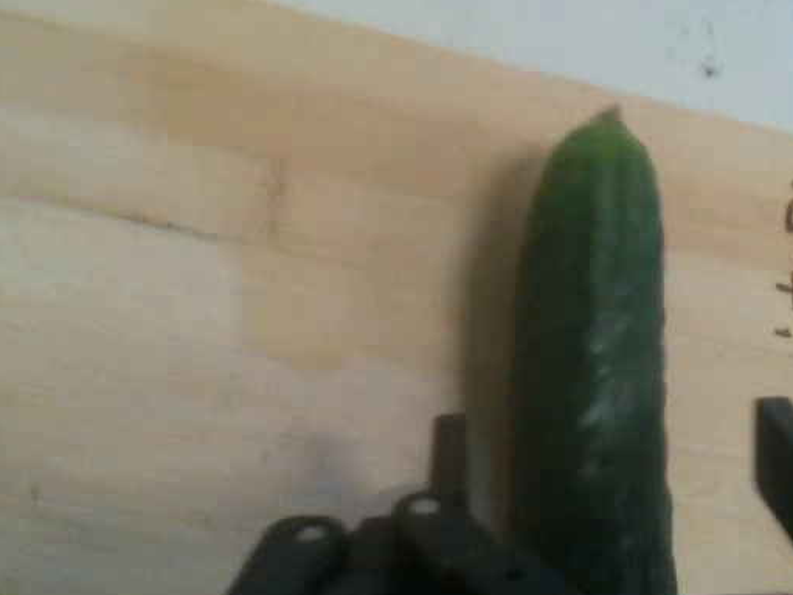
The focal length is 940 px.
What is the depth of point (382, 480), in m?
0.241
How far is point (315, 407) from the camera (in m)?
0.240
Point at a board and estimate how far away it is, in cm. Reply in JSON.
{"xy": [179, 313], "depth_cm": 23.5}
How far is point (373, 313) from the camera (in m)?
0.247
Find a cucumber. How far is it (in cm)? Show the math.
Pixel: (596, 359)
Edges: (509, 357), (664, 351)
Span in the image = sqrt((664 - 509)^2 + (357 - 351)^2) = 155 px
Actual span ≈ 3.7 cm
Depth = focal length * actual span / span in the image = 940 * 3.7 / 155 = 22.4 cm
